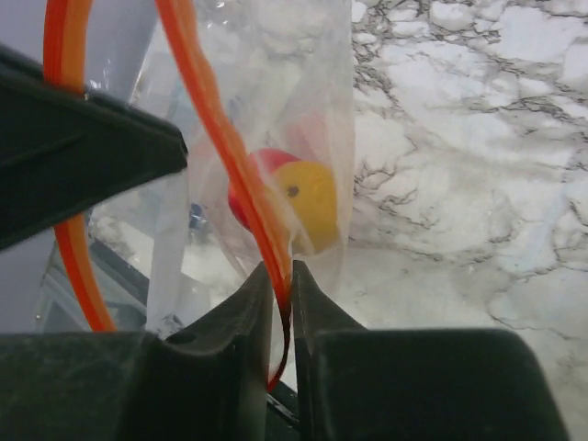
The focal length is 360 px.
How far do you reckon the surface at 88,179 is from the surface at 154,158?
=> approx. 0.9in
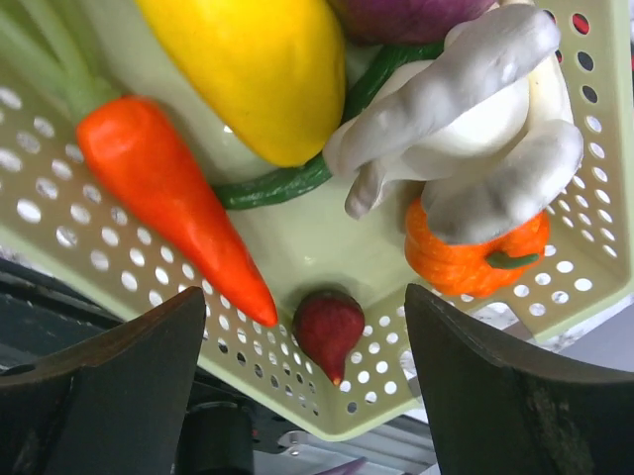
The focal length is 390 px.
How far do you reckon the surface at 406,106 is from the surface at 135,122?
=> approx. 4.5in
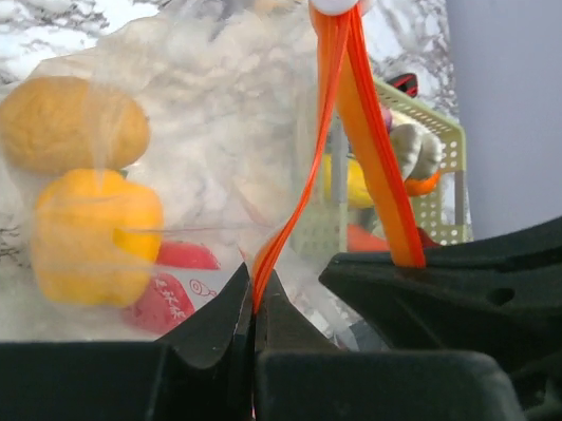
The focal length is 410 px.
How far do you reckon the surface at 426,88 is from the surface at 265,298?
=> approx. 27.8in
